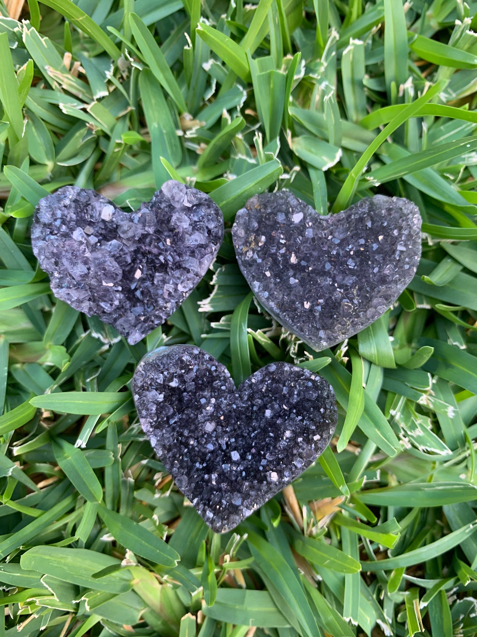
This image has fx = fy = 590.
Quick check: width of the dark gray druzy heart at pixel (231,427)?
~59 millimetres

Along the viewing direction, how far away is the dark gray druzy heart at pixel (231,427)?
~179 millimetres

